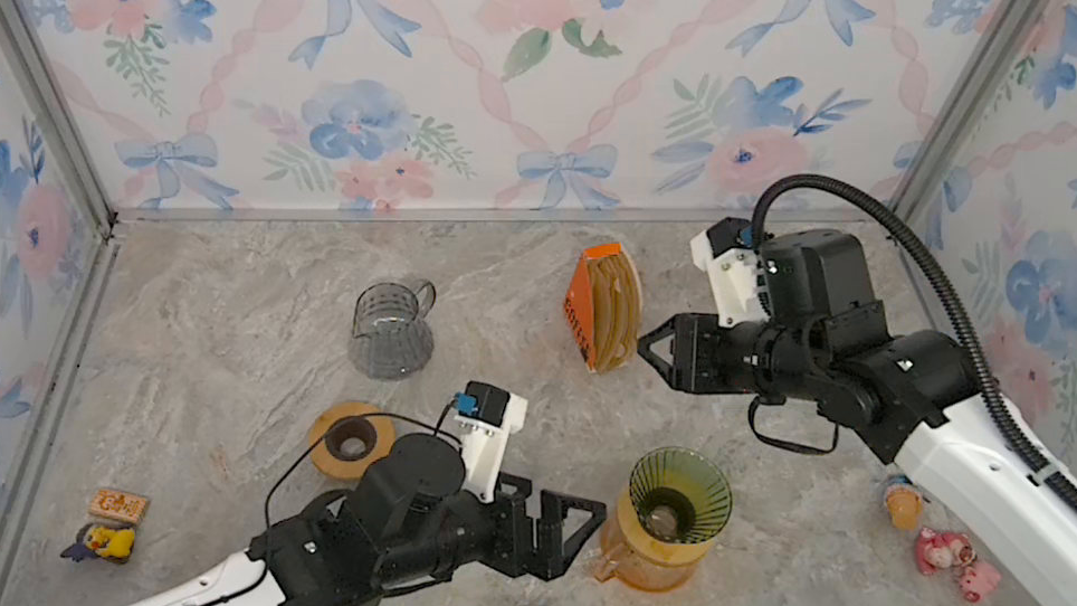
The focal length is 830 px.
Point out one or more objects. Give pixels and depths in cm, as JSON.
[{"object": "orange coffee filter packet", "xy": [604, 303], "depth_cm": 105.1}, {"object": "orange glass carafe", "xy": [629, 554], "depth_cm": 84.0}, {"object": "green glass dripper", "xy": [678, 495], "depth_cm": 84.9}, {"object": "clear grey glass pitcher", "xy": [392, 334], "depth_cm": 100.7}]
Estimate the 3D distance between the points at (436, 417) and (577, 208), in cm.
44.3
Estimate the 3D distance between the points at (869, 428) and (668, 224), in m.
0.733
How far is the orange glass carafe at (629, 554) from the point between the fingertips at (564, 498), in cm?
14.8
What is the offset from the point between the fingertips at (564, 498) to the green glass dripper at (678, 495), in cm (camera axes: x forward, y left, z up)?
10.6, -13.0, -2.3
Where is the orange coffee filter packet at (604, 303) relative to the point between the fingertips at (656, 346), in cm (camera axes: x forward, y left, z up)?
26.1, 0.1, 4.0
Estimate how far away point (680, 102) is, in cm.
114.4
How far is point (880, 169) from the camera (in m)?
1.240
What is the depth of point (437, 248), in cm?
121.5
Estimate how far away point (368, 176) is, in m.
1.235
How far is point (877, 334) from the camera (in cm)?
59.1
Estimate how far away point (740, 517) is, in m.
0.949
